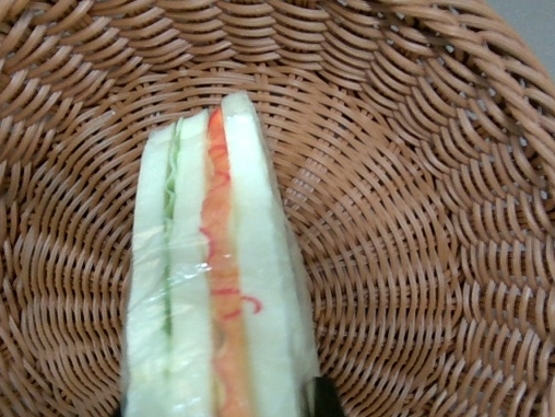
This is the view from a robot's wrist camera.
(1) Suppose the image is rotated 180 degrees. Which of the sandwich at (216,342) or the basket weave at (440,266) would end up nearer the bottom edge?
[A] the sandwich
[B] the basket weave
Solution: [B] the basket weave
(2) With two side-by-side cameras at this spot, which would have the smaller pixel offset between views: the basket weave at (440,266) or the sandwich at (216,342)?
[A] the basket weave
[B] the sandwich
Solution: [A] the basket weave
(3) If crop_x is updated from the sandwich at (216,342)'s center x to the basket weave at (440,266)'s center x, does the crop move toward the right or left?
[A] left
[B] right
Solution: [B] right
